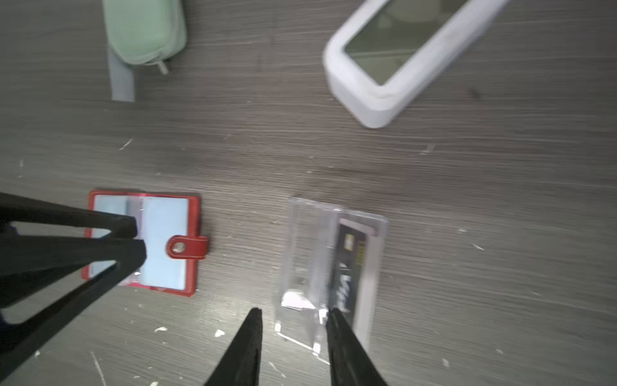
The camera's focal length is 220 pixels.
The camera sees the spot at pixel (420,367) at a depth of 7.5 inches.
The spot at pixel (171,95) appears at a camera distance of 10.4 inches.
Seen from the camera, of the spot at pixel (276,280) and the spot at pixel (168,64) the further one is the spot at pixel (168,64).
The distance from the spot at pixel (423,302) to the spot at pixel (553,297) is 3.7 inches.
